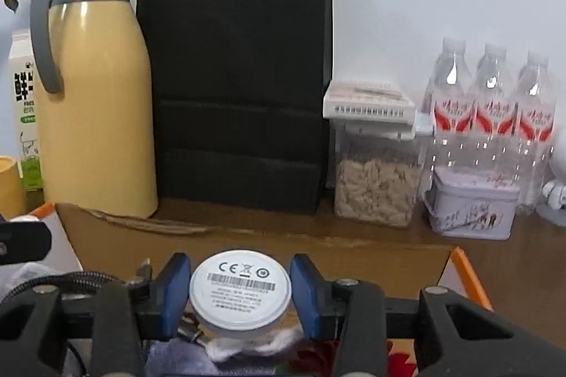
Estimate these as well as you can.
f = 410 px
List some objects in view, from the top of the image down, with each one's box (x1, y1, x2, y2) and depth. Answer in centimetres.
1. milk carton: [9, 29, 43, 191]; 49.0 cm
2. plastic water bottle: [424, 38, 474, 175]; 46.8 cm
3. plastic water bottle: [470, 44, 516, 170]; 45.3 cm
4. plastic water bottle: [513, 52, 556, 213]; 43.0 cm
5. small white box: [323, 80, 416, 126]; 40.4 cm
6. clear plastic food container: [334, 121, 425, 228]; 44.1 cm
7. small white box: [425, 167, 520, 240]; 41.4 cm

